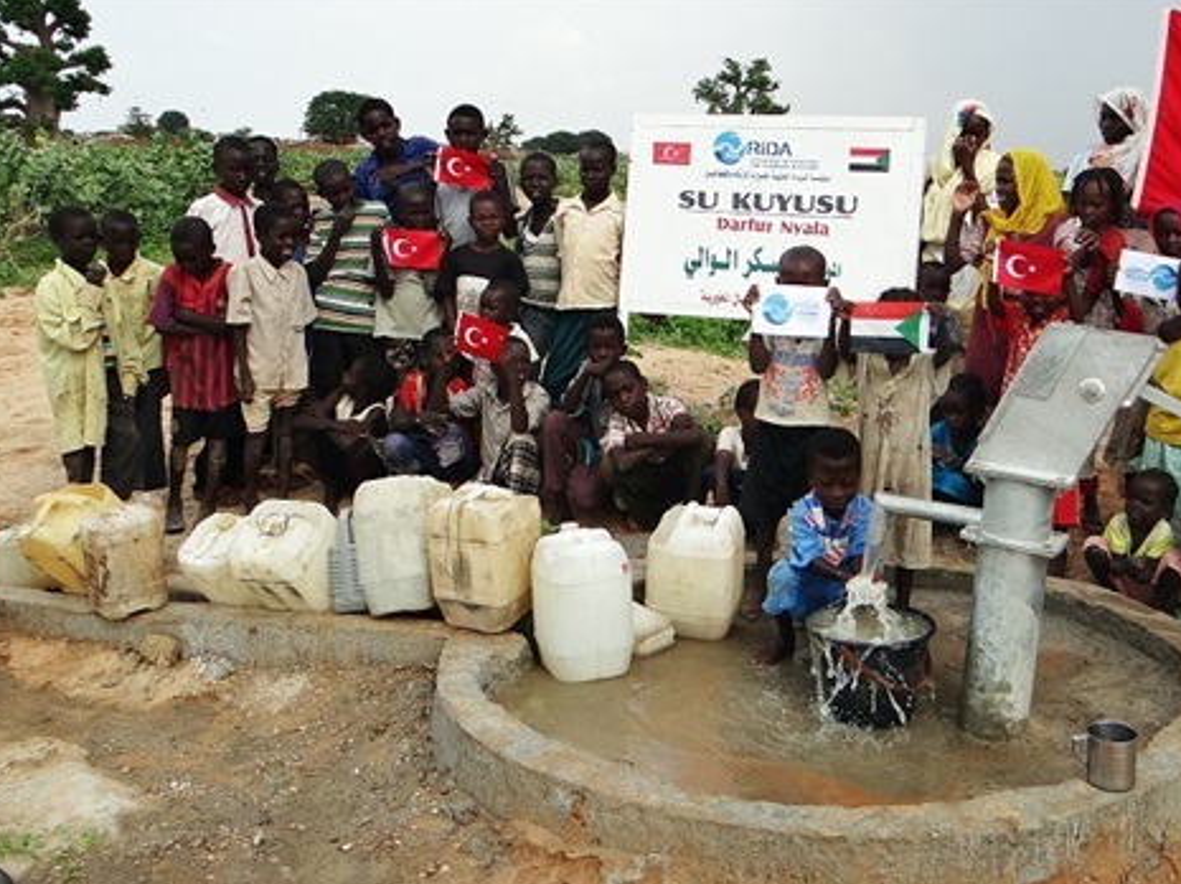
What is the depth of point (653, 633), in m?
4.379
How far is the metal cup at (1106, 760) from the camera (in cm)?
319.9
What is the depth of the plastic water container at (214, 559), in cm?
457.0
